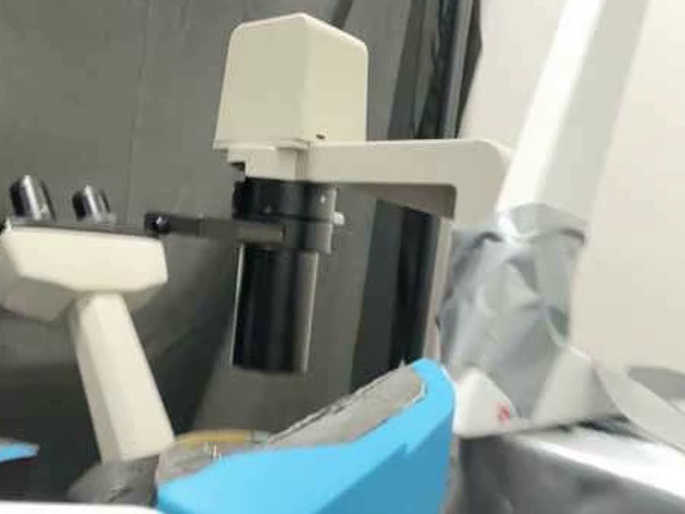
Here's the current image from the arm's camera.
Prompt: What is the distance between the camera and pixel column 563, row 216 in centimetres? Reply in plain English.
Response: Pixel column 563, row 216 sits about 26.3 cm away.

Prompt: For this image, is pixel column 486, row 127 less than 200 cm away from the camera? Write 1 for yes and 0 for no.
Response: 1

Prompt: How far is pixel column 103, row 401 from me, looking through this camera in centimetres? Reply in plain English.
Response: Its depth is about 46.5 cm.

